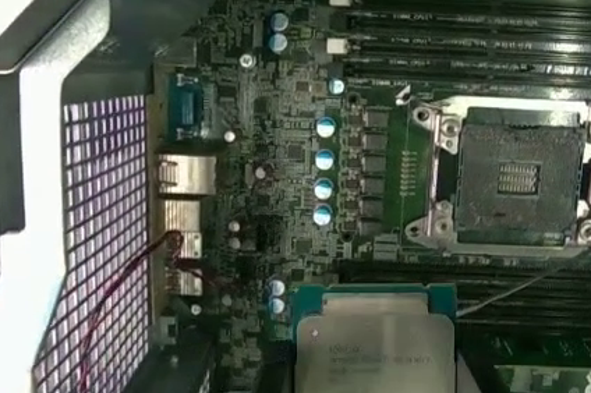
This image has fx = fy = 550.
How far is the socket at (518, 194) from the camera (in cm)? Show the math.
Real size ~ 7.6 cm
Opposite edges: (516, 255), (523, 99)
Size in the image = sqrt((523 - 516)**2 + (255 - 99)**2) = 156 px
Depth = focal length * real size / size in the image = 550 * 7.6 / 156 = 26.8 cm
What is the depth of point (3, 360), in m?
0.117
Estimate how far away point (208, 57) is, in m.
0.256
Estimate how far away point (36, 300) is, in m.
0.125
